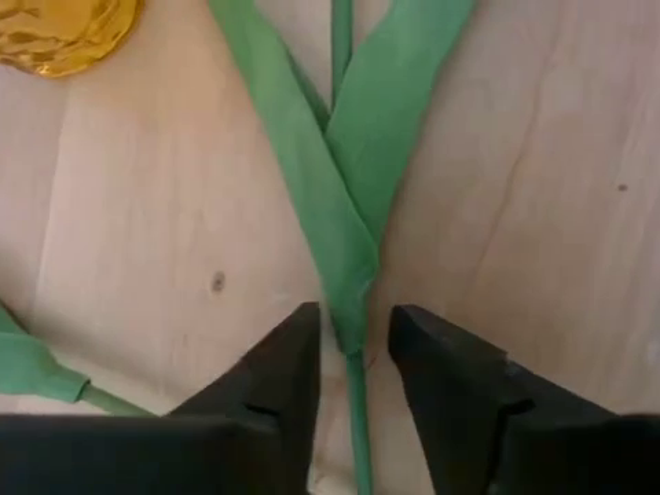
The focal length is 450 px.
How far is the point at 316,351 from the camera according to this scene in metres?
0.090

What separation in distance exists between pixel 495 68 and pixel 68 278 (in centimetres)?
11.4

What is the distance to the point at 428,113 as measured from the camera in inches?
3.54

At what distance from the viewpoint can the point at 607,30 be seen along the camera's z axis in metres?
0.086

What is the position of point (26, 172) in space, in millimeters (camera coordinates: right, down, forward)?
(-81, -20, 117)

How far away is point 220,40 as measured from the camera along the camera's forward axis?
10.0 cm

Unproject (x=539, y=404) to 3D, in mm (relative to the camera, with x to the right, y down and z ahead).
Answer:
(28, 21, 61)

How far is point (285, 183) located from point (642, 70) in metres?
0.073

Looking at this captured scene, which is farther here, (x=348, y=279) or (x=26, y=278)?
(x=26, y=278)

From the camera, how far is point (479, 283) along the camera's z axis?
0.092 m

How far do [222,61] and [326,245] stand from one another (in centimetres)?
4.9

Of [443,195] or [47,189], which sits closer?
[443,195]

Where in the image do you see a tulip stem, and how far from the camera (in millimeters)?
(356, 411), 99 millimeters

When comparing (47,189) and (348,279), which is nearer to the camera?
(348,279)

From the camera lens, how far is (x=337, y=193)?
89 mm

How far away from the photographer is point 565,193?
8.9 cm

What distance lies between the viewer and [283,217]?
0.099 metres

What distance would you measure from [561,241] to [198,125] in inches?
3.24
